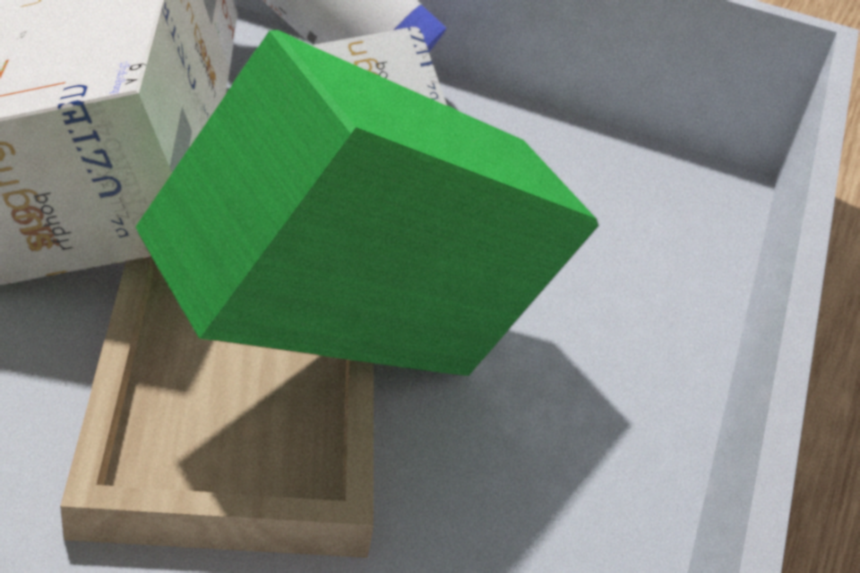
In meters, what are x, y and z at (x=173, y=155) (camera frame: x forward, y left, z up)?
(0.350, 0.080, 0.041)

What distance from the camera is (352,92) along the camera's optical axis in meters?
0.288

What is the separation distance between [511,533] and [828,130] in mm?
186

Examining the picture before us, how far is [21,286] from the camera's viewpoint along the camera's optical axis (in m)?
0.381

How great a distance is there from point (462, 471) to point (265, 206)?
113 mm

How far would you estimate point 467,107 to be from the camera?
51.6 centimetres

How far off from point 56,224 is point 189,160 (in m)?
0.077

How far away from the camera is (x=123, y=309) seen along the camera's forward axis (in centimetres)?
35.8

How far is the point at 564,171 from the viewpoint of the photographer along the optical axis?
1.597ft

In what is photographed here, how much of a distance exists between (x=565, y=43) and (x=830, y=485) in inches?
9.28

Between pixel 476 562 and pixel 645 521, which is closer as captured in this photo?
pixel 476 562

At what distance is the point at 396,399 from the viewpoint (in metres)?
0.366

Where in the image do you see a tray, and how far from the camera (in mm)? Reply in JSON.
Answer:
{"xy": [219, 440], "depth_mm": 337}

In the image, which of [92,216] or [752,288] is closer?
[92,216]

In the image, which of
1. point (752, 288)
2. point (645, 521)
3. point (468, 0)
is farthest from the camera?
point (468, 0)

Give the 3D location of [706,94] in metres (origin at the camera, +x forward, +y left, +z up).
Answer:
(0.500, -0.123, 0.085)

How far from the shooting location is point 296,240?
0.925ft

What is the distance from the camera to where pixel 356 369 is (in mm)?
353
